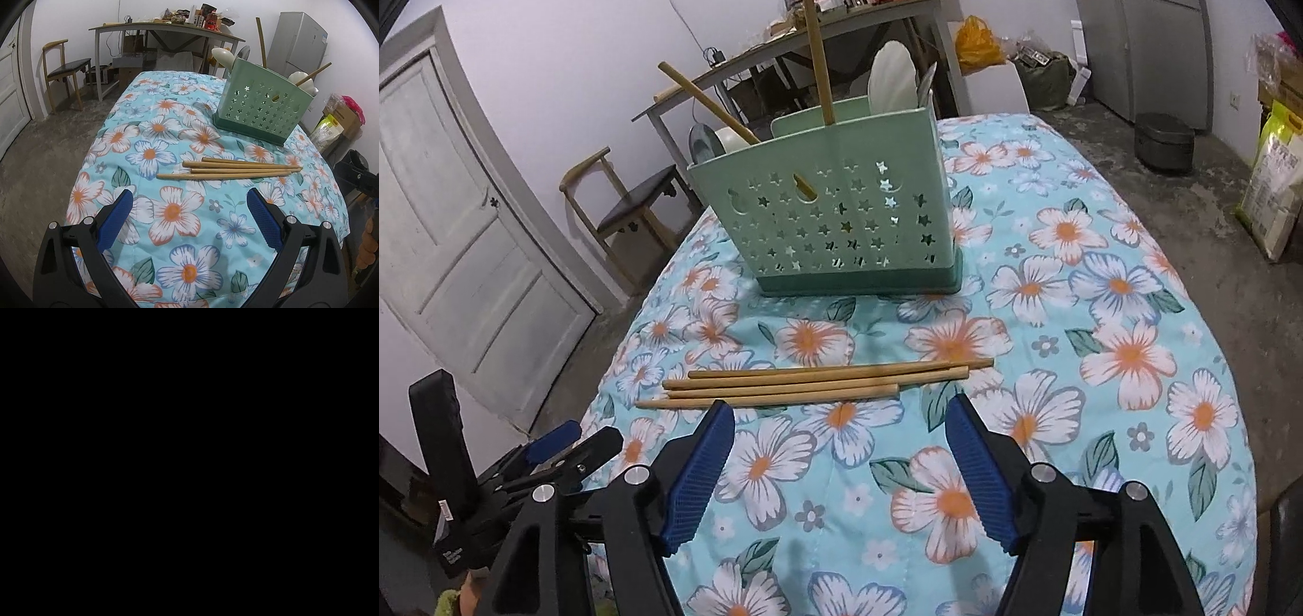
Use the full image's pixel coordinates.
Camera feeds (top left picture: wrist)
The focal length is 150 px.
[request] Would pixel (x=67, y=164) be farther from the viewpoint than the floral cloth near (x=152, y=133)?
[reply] yep
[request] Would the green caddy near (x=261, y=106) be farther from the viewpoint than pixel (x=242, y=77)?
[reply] yep
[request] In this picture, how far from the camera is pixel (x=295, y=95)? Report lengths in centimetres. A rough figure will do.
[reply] 21 cm
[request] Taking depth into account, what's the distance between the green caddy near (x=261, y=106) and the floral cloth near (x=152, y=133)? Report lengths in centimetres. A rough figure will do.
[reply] 20 cm
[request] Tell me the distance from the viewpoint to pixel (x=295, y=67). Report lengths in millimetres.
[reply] 1347 mm
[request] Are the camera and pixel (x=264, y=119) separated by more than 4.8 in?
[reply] yep
